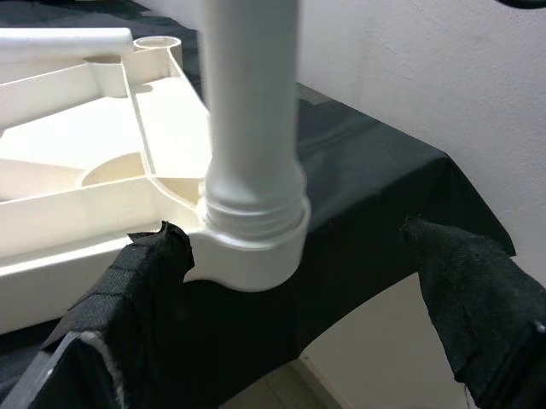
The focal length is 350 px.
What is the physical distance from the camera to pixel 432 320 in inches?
3.52

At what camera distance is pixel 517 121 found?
29.8 centimetres

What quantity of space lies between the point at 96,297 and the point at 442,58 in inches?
14.38

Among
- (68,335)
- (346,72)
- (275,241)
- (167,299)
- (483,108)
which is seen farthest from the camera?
(346,72)

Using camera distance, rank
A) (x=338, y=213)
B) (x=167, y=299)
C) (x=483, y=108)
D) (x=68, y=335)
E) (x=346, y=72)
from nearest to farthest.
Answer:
(x=68, y=335) < (x=167, y=299) < (x=338, y=213) < (x=483, y=108) < (x=346, y=72)

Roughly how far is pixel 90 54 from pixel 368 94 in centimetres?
30.8

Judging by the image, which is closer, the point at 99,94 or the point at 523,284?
the point at 523,284

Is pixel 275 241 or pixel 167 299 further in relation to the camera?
pixel 275 241

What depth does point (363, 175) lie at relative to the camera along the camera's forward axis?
29.2 cm

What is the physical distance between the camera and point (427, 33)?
1.098 feet

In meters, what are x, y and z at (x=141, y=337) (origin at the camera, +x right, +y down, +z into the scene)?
(-0.028, 0.028, 0.071)

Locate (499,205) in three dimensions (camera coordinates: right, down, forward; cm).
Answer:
(21.5, 0.2, 32.7)

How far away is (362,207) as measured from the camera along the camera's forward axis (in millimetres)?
256

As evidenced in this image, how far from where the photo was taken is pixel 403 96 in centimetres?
37.5

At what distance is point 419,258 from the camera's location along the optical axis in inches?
3.87

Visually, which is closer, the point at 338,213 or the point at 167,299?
the point at 167,299

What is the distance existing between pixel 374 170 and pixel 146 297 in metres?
0.259

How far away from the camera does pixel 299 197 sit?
0.175 m

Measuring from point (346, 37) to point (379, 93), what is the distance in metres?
0.082

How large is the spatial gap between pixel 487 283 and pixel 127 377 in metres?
0.074

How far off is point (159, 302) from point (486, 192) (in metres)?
0.344

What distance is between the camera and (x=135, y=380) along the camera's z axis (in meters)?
0.068

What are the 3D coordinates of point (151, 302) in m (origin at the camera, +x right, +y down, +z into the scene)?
(-0.027, 0.022, 0.077)
